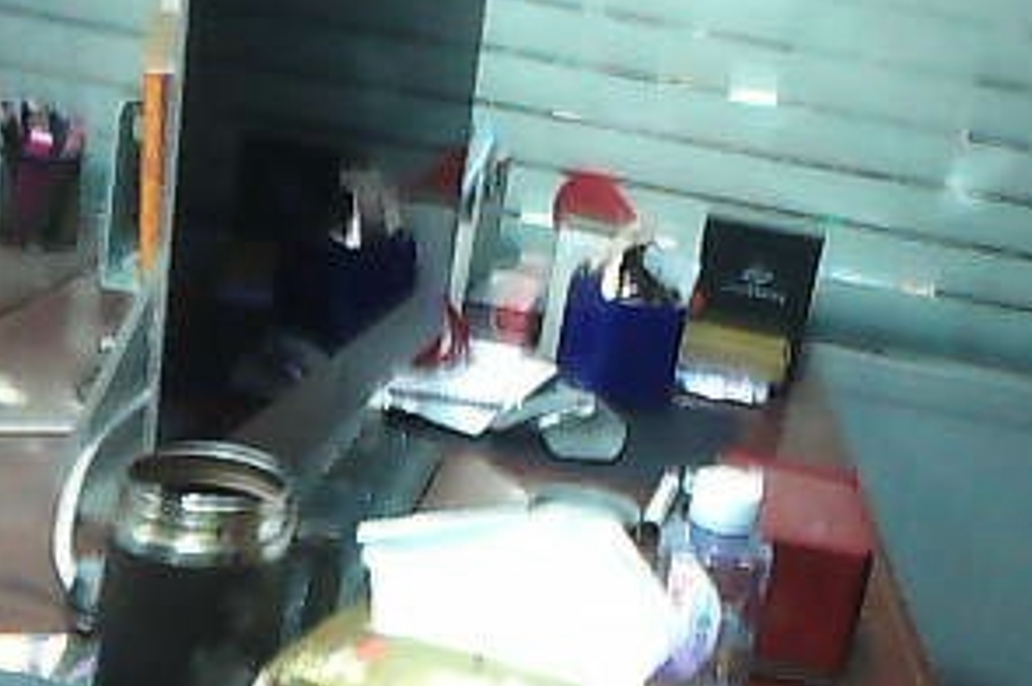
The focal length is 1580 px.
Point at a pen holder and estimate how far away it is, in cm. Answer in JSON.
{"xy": [40, 190], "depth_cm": 166.5}
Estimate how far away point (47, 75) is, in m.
1.778
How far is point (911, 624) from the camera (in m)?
1.122
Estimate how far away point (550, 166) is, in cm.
176.0
